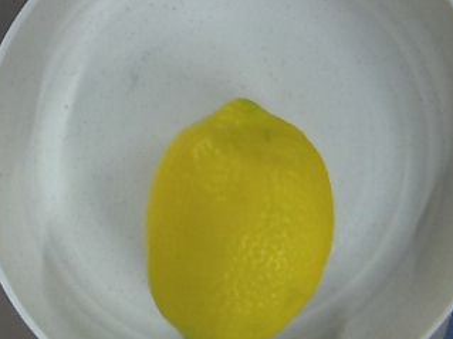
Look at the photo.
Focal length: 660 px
**To pick up the smooth bright yellow oval lemon, how wide is it across?**
about 65 mm

**I'd like the distance from the camera to the smooth bright yellow oval lemon.**
about 207 mm

**Depth reading at the shallow round cream plate?**
about 253 mm

